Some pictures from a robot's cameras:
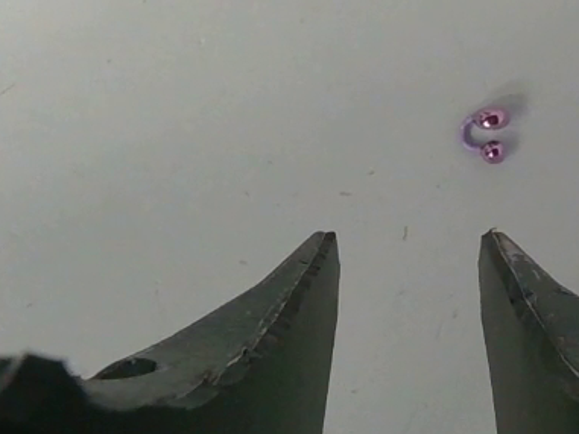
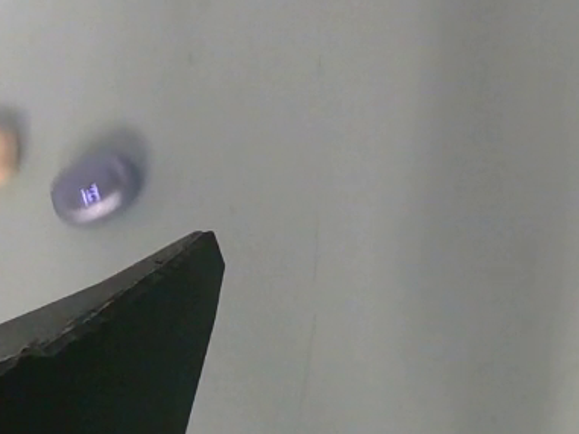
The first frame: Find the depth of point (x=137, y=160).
357 millimetres
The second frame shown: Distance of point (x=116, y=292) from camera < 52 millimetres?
no
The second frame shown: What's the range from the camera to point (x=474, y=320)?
437 millimetres
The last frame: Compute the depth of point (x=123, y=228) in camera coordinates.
518 millimetres
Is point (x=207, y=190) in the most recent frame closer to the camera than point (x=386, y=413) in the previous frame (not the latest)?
no
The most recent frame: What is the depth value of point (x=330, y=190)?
480 millimetres
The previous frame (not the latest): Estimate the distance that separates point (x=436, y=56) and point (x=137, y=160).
165 millimetres
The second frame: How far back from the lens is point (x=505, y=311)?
432 millimetres
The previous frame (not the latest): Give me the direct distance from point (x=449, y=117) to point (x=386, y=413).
157 millimetres
